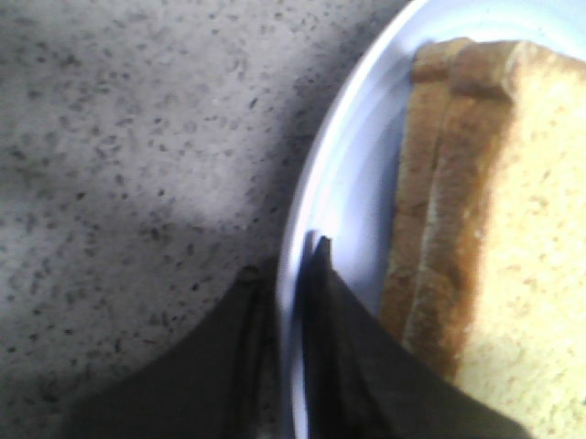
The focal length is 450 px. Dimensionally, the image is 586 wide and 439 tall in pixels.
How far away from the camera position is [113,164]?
0.364 feet

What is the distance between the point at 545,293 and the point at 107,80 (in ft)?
0.394

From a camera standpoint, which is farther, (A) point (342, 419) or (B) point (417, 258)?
(B) point (417, 258)

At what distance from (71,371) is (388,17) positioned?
141 mm

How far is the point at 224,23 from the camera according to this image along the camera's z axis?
0.125m

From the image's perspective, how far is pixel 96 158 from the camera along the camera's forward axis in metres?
0.109

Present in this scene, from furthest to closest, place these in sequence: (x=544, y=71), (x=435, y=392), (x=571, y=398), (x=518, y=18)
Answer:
(x=518, y=18)
(x=571, y=398)
(x=544, y=71)
(x=435, y=392)

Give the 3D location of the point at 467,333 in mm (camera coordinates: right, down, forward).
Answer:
(41, 31, 106)

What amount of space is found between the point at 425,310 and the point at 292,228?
4.0 cm

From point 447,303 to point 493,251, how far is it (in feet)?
0.054

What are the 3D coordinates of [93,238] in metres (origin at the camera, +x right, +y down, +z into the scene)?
(-0.048, 0.009, 0.109)

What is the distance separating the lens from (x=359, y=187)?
14.2 centimetres

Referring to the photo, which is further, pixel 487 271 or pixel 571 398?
pixel 571 398

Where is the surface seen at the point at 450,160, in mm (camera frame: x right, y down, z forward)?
(38, -9, 108)

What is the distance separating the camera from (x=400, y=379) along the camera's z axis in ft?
0.226

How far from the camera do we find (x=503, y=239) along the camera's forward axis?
10.4 centimetres

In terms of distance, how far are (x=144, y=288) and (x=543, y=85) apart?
0.348ft

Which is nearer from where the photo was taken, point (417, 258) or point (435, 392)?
point (435, 392)

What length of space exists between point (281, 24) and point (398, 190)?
0.206 feet

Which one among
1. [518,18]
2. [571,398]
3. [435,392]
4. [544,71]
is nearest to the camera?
[435,392]

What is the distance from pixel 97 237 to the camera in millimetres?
109

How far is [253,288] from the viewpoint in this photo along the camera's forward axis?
102 mm

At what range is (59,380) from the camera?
0.106 m
